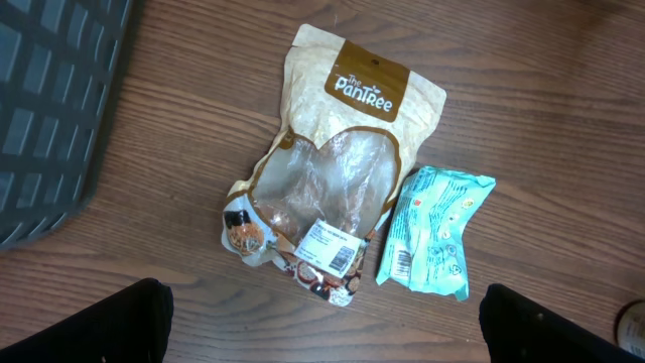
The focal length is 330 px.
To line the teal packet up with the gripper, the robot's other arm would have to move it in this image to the left.
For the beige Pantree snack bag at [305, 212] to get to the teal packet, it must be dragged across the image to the right.
